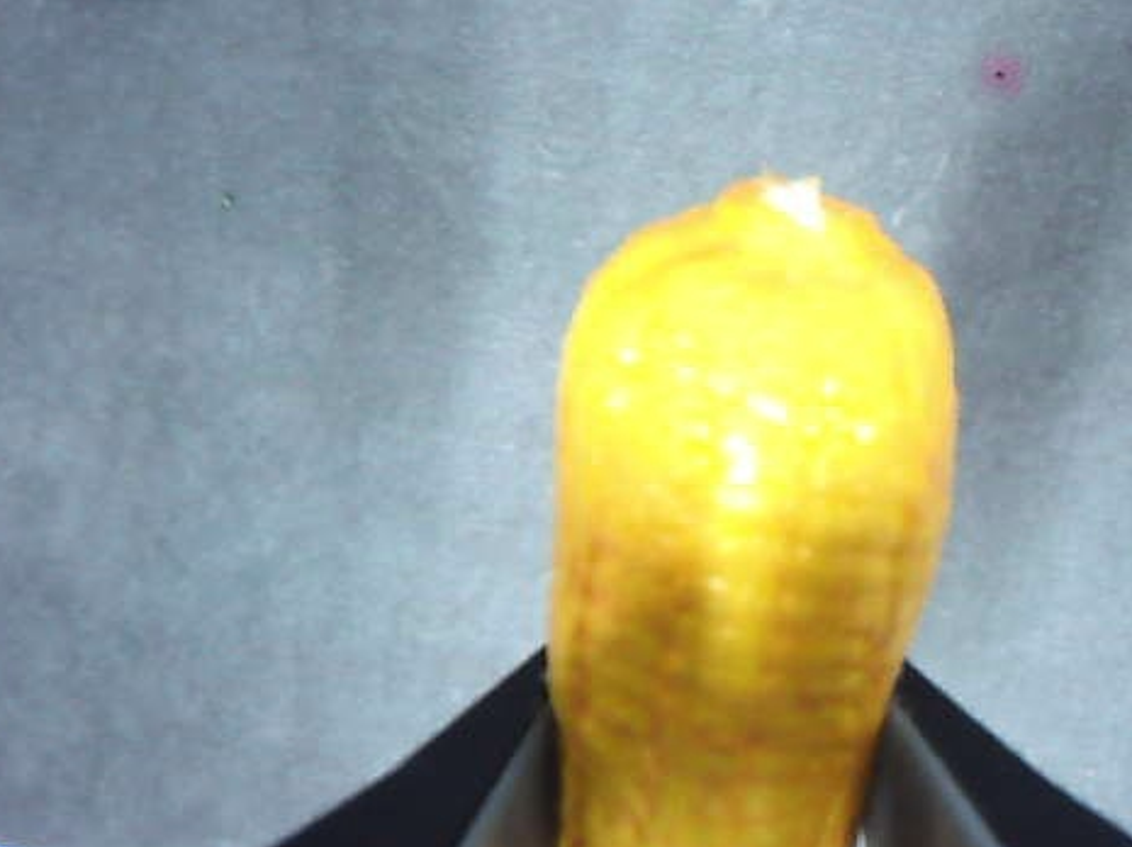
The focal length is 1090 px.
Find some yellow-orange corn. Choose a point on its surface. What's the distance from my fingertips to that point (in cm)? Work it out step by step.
Where the fingertips would meet: pixel (736, 724), depth ≈ 12.3 cm
Yellow-orange corn: pixel (760, 402), depth ≈ 9.3 cm
Forward = object depth - fingertip depth = 9.3 - 12.3 = -3.0 cm
Right of the fingertips ≈ 0.2 cm
Down from the fingertips ≈ -3.5 cm
Total distance = √(forward² + right² + down²) = √((-3.0)² + 0.2² + (-3.5)²) = 4.6 cm
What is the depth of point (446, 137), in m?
0.297
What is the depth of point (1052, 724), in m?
0.286
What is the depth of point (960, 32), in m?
0.287
